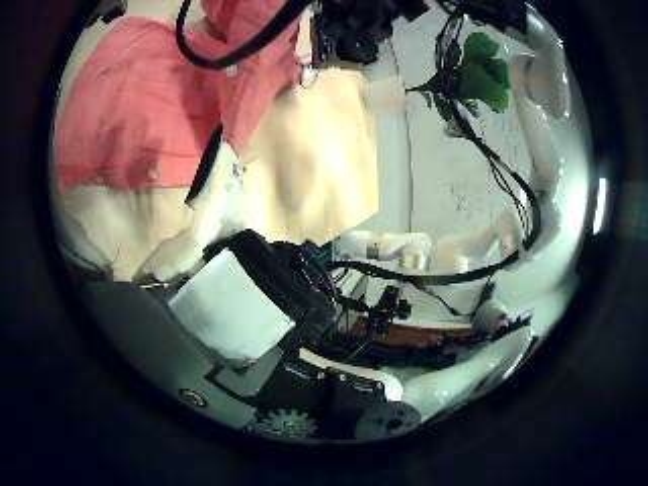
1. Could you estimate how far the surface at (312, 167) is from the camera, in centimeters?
37.8 cm.
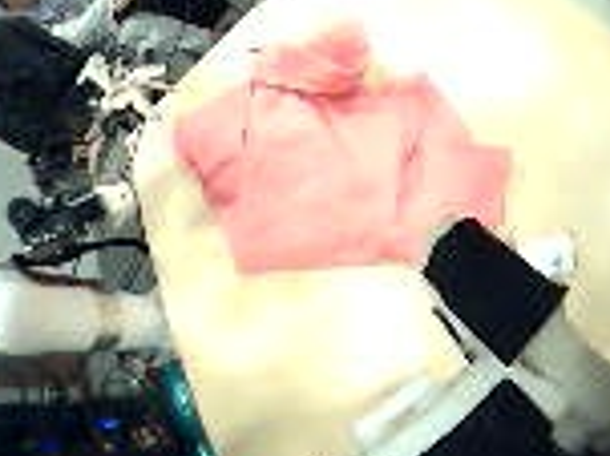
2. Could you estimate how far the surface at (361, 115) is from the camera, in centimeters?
30.8 cm.
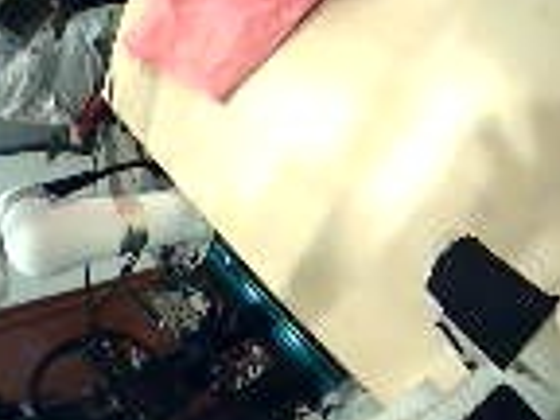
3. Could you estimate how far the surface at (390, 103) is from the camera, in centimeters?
26.3 cm.
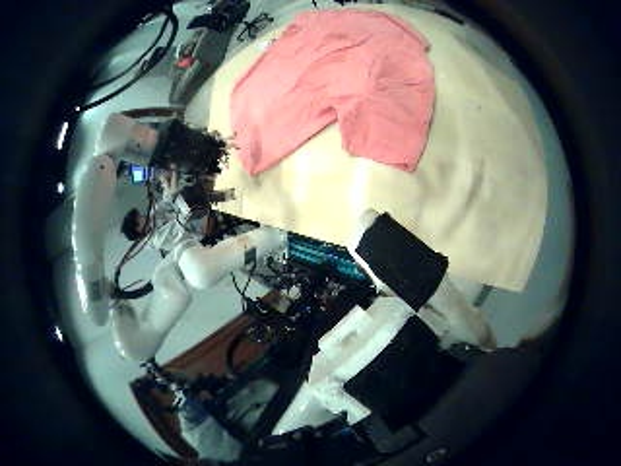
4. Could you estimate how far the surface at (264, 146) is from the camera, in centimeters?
39.3 cm.
